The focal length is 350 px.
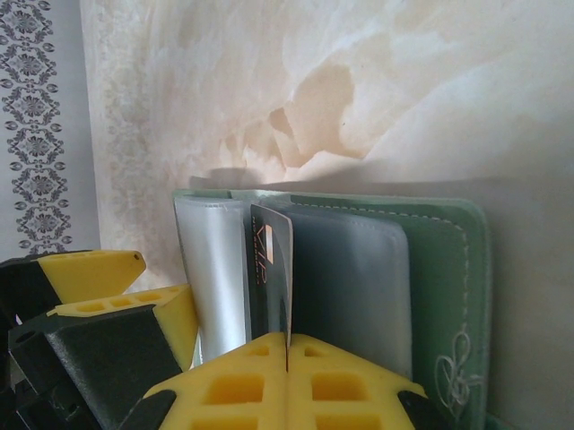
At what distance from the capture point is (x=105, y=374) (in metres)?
0.13

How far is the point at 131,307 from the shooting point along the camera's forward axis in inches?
5.59

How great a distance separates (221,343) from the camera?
14.8 cm

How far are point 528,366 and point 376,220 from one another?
4.0 centimetres

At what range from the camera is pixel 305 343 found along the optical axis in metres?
0.08

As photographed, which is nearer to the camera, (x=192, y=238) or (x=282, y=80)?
(x=282, y=80)

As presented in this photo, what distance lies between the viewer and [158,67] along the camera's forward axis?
22.3 cm

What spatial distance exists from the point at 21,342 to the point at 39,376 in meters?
0.01

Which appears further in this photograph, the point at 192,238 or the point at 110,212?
the point at 110,212

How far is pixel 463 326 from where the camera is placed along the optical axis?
0.226 ft

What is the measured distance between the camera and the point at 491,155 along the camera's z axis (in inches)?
2.51

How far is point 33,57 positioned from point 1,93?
71 mm

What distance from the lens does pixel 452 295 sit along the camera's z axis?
0.07 meters

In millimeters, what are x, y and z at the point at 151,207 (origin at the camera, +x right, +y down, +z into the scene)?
(-103, -9, 267)

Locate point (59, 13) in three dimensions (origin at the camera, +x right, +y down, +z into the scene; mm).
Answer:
(-349, -315, 536)

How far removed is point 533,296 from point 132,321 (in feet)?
0.43

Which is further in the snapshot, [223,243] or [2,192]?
[2,192]

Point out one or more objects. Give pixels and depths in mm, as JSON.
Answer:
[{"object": "card holder", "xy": [439, 287], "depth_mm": 73}, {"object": "black credit card", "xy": [272, 269], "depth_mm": 111}]
